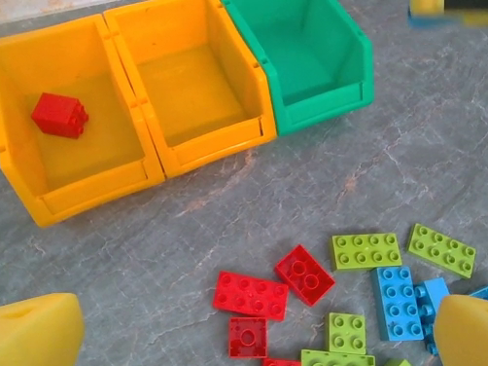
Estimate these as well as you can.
Question: Answer false or true: the blue brick located at (x=397, y=308) is to the right of the red lego located at (x=297, y=269).
Answer: true

Question: To slide the lime green brick located at (x=429, y=244) horizontally in the image until it touches the red lego located at (x=297, y=269), which way does the lime green brick located at (x=429, y=244) move, left or right?
Answer: left

Question: If you were aiming the camera, would you swing it right or left to put the lime green brick located at (x=429, y=244) dead centre?
Answer: right

